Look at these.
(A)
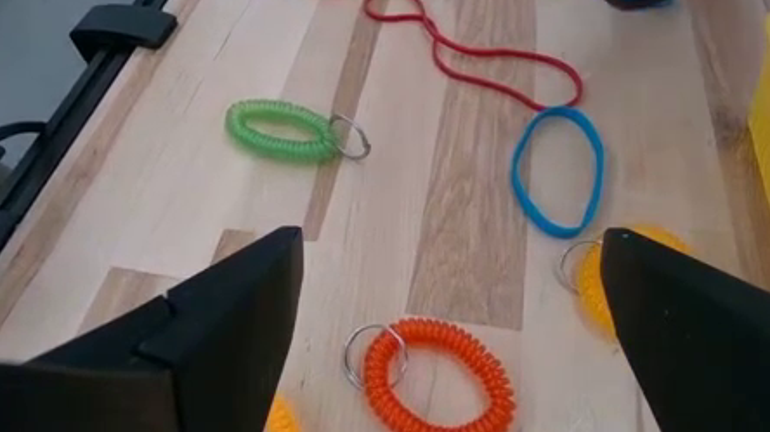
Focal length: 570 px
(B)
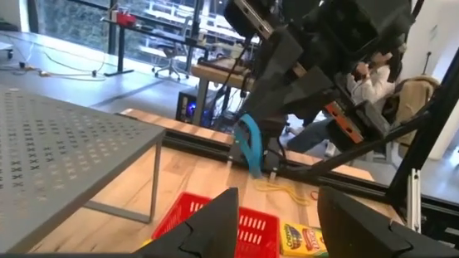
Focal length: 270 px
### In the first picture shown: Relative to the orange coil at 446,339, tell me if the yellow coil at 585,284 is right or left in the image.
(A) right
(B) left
A

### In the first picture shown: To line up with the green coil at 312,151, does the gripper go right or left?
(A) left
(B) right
A

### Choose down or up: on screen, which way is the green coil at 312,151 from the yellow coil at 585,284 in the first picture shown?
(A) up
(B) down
A

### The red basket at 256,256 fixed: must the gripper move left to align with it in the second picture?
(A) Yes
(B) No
A

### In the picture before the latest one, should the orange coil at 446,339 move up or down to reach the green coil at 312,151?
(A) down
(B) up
B

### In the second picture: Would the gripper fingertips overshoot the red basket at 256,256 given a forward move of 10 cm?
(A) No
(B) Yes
A

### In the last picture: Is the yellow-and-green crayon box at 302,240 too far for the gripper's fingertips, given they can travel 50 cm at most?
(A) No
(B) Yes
A

